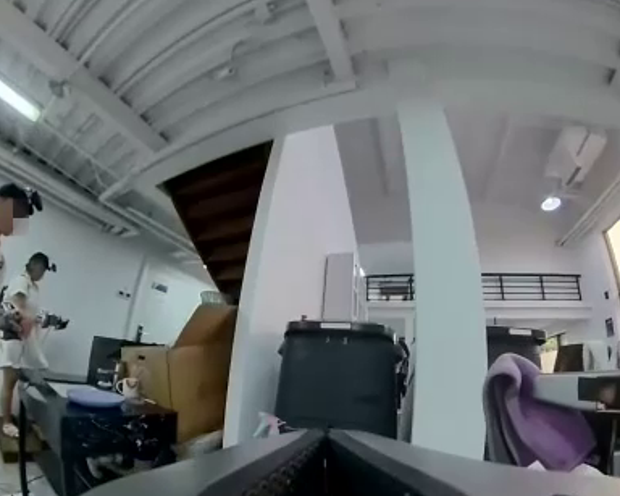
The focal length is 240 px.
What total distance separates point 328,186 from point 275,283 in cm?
161.1

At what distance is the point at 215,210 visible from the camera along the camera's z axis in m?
2.488

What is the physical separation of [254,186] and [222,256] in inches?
35.37

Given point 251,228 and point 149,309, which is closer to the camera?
point 251,228

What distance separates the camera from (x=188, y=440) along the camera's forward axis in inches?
33.28

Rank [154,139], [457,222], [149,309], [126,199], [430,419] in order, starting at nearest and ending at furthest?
[430,419]
[457,222]
[154,139]
[126,199]
[149,309]

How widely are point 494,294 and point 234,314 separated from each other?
620.5cm

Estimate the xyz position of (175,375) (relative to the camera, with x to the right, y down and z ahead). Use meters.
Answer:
(-0.623, 0.542, 0.925)

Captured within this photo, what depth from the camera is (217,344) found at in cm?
117.9

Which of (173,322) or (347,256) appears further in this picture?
(173,322)

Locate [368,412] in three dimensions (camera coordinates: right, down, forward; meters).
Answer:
(0.237, 0.652, 0.811)

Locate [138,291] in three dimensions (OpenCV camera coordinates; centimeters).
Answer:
(-256.4, 52.8, 322.5)

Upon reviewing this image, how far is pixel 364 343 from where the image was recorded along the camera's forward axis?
96.1cm

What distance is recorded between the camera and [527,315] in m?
4.346

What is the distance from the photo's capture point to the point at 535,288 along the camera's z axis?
4.593 meters

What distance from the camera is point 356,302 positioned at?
7.183ft

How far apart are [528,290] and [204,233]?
6.838m

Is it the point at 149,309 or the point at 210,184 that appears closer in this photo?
the point at 210,184

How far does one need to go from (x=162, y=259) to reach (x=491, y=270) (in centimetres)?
687.9

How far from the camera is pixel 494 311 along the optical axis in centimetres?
471.4

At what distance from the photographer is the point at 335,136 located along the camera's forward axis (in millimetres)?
3428

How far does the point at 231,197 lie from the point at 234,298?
1248 mm

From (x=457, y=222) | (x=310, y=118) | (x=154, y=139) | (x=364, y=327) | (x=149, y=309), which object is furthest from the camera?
(x=149, y=309)
